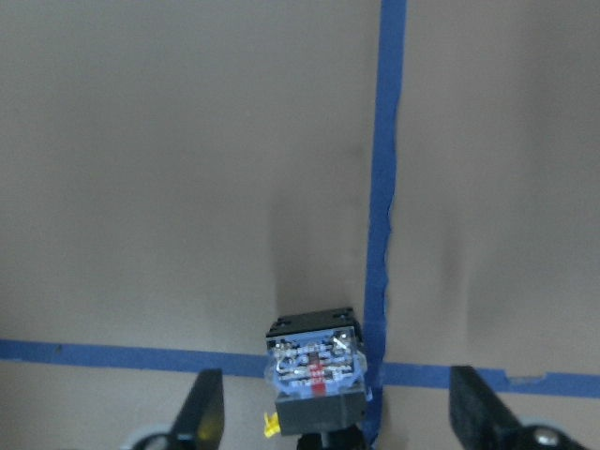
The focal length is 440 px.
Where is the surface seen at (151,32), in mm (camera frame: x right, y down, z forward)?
(-62, -80, 179)

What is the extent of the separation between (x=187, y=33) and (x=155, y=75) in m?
0.022

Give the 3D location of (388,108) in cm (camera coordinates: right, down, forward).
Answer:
(3.5, -4.7, 17.4)

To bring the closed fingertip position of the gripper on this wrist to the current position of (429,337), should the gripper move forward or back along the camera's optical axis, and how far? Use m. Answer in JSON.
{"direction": "forward", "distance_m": 0.019}

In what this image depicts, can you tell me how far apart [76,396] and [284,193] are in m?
0.131

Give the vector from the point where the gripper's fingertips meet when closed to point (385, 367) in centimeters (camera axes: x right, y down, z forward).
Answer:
(2.3, 0.1, 2.2)

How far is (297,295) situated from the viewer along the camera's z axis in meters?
0.183

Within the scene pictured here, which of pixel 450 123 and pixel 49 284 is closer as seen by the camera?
pixel 450 123

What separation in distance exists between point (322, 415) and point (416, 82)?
13.1 cm

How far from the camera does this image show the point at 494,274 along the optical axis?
0.576 feet

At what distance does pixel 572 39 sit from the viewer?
16.6 cm

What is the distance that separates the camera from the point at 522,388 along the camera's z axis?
0.583 ft

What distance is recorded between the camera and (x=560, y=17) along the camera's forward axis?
165 millimetres

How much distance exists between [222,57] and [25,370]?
6.49 inches

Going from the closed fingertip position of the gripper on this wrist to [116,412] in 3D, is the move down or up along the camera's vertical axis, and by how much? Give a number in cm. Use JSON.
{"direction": "down", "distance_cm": 2.6}

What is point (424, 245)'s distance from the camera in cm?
17.7

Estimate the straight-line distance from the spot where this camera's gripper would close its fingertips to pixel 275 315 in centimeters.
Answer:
3.9

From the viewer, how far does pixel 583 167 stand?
6.66 inches

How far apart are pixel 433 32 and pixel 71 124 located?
0.154 metres

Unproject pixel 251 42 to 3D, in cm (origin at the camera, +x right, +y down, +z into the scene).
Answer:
(-2.0, -7.5, 17.6)

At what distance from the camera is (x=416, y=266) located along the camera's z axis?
0.584 ft

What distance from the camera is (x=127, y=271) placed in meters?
0.189

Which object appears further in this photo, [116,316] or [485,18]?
[116,316]

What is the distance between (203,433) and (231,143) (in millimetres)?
109
